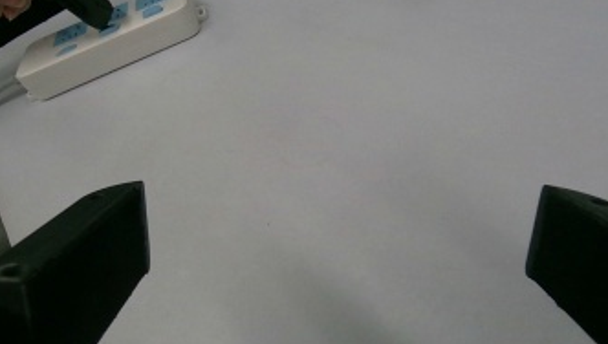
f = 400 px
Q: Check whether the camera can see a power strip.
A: Yes
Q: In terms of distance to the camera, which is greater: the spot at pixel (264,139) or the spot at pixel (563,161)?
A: spot at pixel (264,139)
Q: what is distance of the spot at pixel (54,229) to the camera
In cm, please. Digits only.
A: 7.2
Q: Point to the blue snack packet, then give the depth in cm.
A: Not in frame
